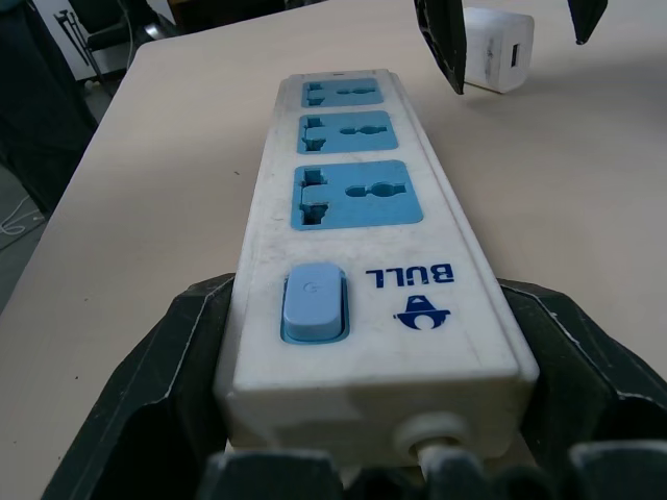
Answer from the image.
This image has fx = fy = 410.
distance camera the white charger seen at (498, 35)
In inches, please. approximately 8.4 inches
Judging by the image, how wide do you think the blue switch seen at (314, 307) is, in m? approximately 0.010 meters
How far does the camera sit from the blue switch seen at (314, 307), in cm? approximately 7.0 centimeters
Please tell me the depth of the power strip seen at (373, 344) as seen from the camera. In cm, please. approximately 6.8 centimeters
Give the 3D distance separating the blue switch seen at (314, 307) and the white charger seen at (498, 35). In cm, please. approximately 21.1 centimeters
